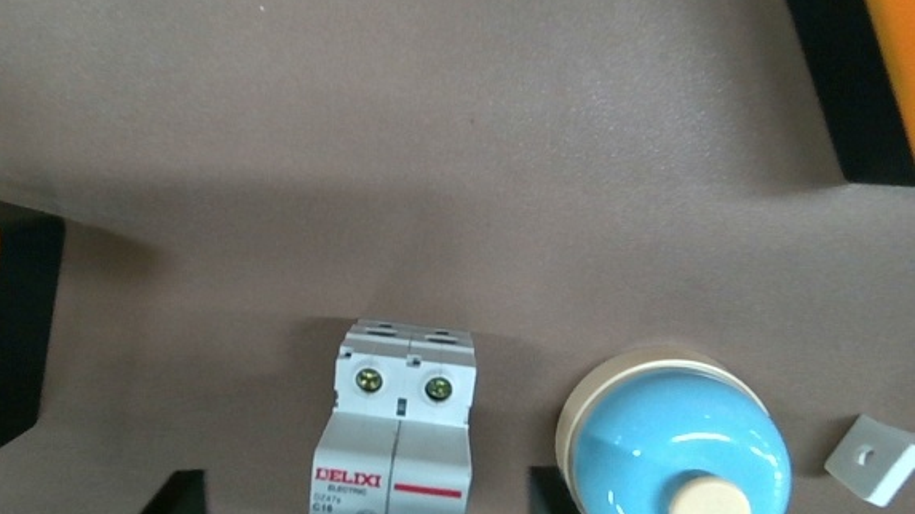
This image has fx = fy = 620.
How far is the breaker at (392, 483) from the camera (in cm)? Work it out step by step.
Real size ≈ 3.5 cm
Edges: (311, 478), (469, 489)
Size in the image = √((469 - 311)² + (489 - 478)²) = 158 px
Distance = focal length × real size / size in the image = 620 × 3.5 / 158 = 13.7 cm
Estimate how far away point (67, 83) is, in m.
0.193
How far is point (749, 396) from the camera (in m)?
0.177
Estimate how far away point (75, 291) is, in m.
0.203
